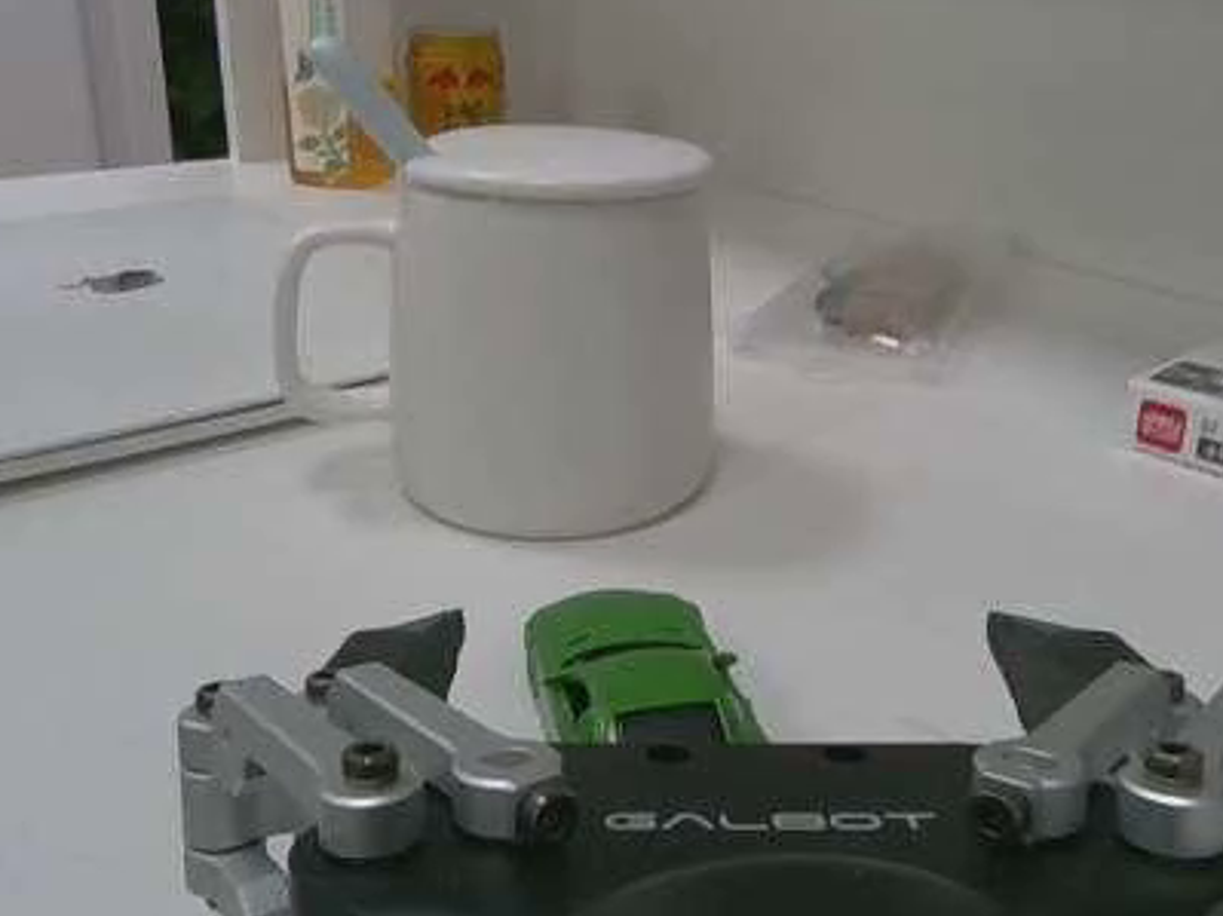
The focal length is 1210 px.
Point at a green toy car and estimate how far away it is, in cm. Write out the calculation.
Location: (626, 663)
Edge pixels: (528, 667), (727, 667)
Apparent size = 727 - 528 = 199 px
Real size ≈ 3.7 cm
Distance = focal length × real size / apparent size = 1210 × 3.7 / 199 = 22.5 cm
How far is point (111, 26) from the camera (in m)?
2.03
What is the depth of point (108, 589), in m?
0.28
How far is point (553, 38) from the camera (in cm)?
91.3
